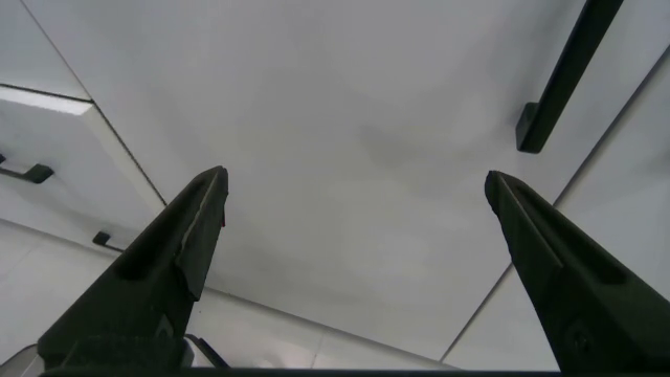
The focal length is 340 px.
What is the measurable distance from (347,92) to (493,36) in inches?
3.71

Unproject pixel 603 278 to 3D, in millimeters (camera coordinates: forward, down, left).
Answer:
(78, 21, -62)

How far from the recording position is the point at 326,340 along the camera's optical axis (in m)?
0.564

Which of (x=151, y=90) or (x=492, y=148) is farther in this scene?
(x=151, y=90)

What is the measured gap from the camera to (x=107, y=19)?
251mm

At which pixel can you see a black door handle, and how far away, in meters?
(566,72), 0.158 meters

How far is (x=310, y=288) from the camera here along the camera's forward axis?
0.479 metres

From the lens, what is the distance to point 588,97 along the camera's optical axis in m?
0.185

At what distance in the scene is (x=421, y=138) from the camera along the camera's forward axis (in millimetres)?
241

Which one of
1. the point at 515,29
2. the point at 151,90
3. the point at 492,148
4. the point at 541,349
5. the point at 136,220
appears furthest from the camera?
the point at 136,220

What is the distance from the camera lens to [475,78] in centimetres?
19.7

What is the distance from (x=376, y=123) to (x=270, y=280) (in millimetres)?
344

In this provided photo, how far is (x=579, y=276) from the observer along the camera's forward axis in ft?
0.252

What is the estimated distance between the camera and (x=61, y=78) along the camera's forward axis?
323 mm

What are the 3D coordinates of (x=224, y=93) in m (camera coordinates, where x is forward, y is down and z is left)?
(0.271, -0.075, 0.087)

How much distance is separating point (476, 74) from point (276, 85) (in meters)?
0.135

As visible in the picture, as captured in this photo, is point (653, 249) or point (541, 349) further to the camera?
point (541, 349)

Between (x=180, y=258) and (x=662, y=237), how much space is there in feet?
0.977
